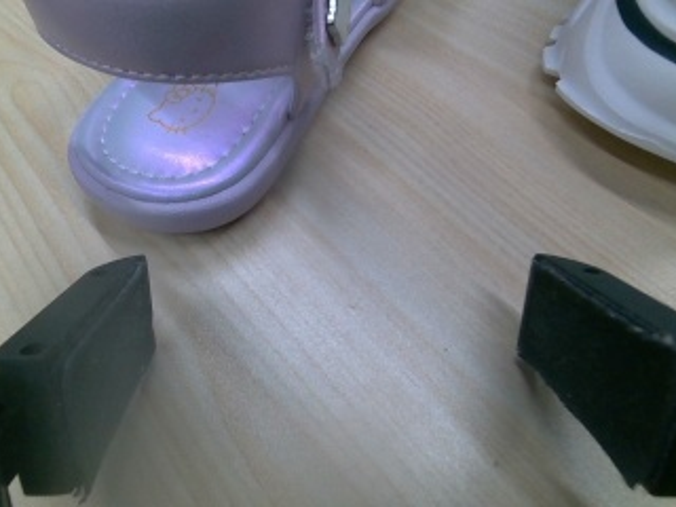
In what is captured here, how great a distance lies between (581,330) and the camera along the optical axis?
0.077 meters

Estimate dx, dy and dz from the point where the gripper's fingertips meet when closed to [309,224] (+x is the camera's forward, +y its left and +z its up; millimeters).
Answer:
(3, 5, 14)

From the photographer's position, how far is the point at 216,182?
0.331 ft

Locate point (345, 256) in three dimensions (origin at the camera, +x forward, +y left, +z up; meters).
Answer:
(0.111, -0.002, -0.001)

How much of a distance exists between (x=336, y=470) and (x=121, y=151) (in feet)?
0.277

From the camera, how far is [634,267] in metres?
0.116

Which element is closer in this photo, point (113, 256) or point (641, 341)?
point (641, 341)

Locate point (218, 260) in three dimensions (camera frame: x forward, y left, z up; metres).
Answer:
(0.108, 0.029, -0.002)

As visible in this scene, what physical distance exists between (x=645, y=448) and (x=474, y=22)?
0.464 ft

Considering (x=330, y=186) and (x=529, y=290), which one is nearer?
(x=529, y=290)

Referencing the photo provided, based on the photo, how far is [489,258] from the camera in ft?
0.375

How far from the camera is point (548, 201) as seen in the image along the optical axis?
12.4 centimetres

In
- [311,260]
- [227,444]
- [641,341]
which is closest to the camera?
[641,341]

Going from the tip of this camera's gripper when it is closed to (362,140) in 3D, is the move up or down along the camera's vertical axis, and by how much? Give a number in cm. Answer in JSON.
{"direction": "up", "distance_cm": 3.8}

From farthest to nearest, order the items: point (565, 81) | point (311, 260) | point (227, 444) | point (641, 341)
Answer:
point (565, 81), point (311, 260), point (227, 444), point (641, 341)

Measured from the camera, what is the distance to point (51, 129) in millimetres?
126

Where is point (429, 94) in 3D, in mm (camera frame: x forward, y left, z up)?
(142, -27, 48)

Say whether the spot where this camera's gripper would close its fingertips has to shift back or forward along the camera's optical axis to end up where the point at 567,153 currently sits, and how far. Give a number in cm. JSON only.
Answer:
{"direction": "forward", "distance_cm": 2.0}

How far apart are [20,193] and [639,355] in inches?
5.42

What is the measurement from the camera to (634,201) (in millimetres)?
126

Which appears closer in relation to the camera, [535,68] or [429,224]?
[429,224]

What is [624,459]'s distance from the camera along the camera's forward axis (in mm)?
70

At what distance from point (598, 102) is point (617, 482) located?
0.090 m

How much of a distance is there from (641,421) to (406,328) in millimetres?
46

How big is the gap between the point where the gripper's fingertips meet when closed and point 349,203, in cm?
2.1

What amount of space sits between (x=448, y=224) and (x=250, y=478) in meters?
0.074

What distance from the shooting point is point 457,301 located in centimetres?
10.8
